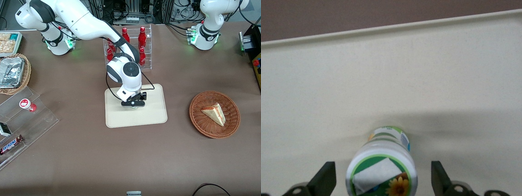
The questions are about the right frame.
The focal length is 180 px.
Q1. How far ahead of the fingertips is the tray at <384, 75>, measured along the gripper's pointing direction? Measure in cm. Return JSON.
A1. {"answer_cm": 6.5}

